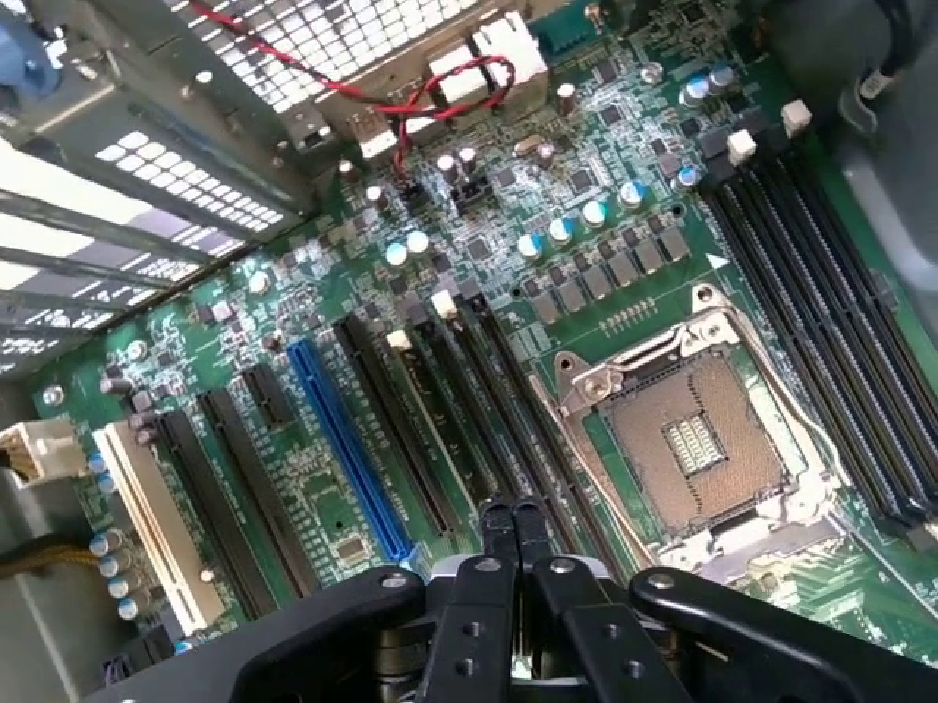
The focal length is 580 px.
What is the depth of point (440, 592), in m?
0.109
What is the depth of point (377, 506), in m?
0.212
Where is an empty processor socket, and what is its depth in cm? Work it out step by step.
Location: (695, 440)
Edges: (660, 373), (731, 516)
Span in the image = √((731 - 660)² + (516 - 373)²) = 160 px
True span ≈ 5.8 cm
Distance from the camera = focal length · true span / span in the image = 580 · 5.8 / 160 = 21.0 cm
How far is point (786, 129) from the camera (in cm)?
19.5
